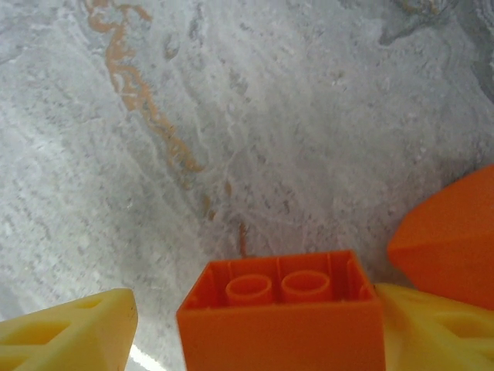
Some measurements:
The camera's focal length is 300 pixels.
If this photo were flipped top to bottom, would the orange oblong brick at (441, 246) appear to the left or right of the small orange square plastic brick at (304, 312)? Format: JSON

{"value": "right"}

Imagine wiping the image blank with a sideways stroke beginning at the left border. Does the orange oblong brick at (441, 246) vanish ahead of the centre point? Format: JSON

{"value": "no"}

